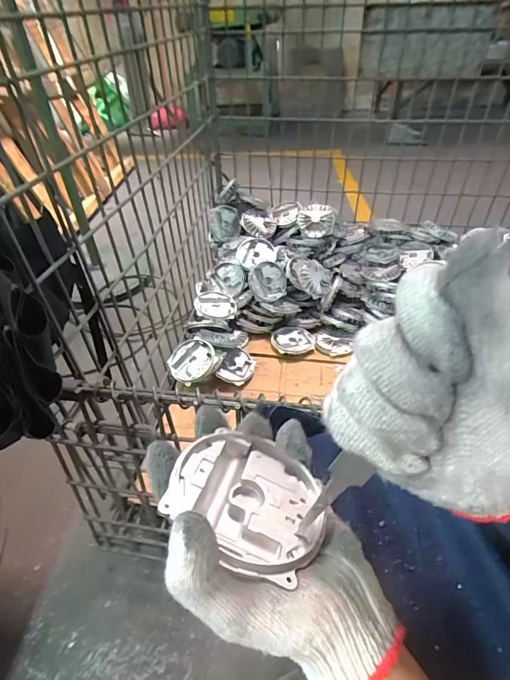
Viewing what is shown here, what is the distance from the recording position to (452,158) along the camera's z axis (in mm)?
1122

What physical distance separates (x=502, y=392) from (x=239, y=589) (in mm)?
170

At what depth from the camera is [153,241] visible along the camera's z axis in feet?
2.739

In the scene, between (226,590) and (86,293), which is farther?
(86,293)

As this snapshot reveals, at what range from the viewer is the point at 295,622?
211mm

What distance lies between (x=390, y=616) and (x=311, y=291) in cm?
88.7

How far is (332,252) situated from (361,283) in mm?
145

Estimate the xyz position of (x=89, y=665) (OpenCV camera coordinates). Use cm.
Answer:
(-27.9, 54.8, 65.9)

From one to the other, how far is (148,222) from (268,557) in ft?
2.363

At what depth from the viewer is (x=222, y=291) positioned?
116.7 cm

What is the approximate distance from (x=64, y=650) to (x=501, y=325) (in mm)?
861

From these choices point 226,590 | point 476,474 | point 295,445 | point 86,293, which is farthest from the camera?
point 86,293

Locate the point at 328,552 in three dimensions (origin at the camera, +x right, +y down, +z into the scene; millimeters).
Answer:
(47, 137, 252)

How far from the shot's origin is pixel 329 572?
239mm

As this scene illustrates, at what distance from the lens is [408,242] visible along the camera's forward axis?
1.188 metres

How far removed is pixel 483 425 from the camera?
0.179m

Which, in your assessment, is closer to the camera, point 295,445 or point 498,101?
point 295,445

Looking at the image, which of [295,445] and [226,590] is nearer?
[226,590]

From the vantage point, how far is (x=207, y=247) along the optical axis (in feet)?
3.999

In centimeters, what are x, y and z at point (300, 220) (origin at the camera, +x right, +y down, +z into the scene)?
(14.5, -37.7, 124.1)

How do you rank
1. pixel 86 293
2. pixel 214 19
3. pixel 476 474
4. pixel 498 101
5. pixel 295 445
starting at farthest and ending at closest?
1. pixel 214 19
2. pixel 498 101
3. pixel 86 293
4. pixel 295 445
5. pixel 476 474

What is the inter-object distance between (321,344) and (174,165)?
0.576 m

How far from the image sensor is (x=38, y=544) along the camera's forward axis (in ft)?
2.651
